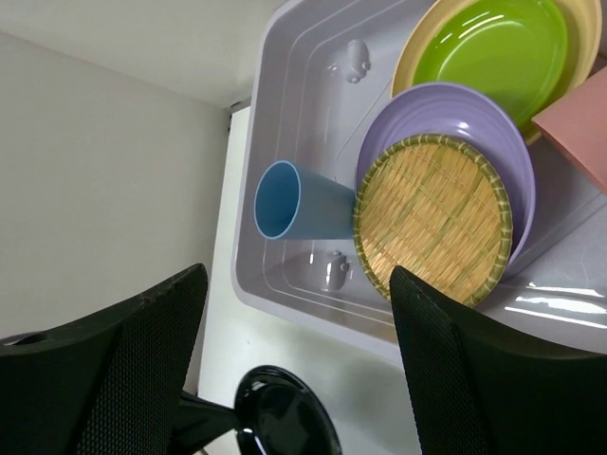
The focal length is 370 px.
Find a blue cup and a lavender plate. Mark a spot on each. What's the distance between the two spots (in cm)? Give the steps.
Blue cup: at (300, 204), depth ≈ 37.2 cm
Lavender plate: at (439, 108), depth ≈ 34.3 cm
Offset in the image plane ≈ 15.6 cm
Depth offset = 37.2 - 34.3 = 2.9 cm
Distance = sqrt(offset in the image plane^2 + depth offset^2) = sqrt(15.6^2 + 2.9^2) = 15.9 cm
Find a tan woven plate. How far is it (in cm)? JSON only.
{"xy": [432, 215], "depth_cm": 36.2}
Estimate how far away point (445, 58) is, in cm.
39.4
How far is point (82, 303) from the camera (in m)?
0.704
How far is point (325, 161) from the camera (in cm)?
54.6
